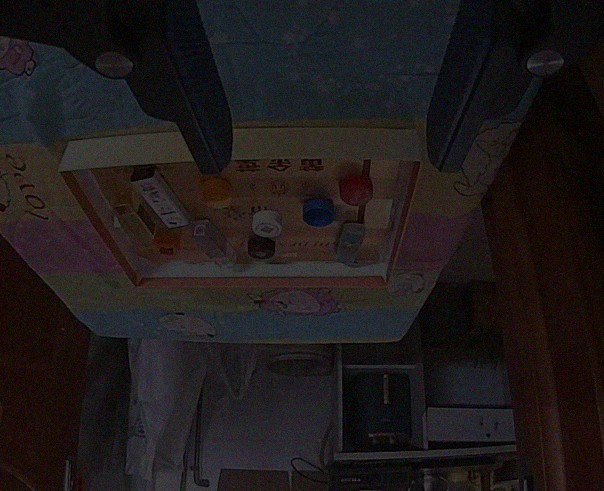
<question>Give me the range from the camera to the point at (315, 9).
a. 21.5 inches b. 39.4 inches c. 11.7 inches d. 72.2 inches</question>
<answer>c.</answer>
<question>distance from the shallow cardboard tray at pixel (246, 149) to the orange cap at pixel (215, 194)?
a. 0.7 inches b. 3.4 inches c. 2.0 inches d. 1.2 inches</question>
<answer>b.</answer>
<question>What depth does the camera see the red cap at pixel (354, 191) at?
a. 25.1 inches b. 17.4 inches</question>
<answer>b.</answer>
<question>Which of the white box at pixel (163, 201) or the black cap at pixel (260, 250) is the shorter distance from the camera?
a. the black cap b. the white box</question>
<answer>b.</answer>
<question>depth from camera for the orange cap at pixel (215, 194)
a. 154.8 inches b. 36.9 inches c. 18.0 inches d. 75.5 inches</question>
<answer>c.</answer>
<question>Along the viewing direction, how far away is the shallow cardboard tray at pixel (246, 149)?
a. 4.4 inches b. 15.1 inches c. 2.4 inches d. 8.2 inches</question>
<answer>b.</answer>
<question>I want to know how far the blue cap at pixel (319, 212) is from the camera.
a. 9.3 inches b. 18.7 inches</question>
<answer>b.</answer>
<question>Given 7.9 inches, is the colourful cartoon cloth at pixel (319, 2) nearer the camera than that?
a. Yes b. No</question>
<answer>b.</answer>
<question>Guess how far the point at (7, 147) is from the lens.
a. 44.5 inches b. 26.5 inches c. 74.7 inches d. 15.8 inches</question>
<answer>d.</answer>
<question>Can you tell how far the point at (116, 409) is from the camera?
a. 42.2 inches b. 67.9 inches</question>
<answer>b.</answer>
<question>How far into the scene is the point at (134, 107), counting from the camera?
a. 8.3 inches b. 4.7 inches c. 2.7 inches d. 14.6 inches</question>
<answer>d.</answer>
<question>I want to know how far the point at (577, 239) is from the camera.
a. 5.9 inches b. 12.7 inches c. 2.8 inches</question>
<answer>b.</answer>
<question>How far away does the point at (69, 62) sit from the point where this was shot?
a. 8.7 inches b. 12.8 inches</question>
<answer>b.</answer>
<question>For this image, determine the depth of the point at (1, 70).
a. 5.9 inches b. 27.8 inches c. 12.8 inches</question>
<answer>c.</answer>
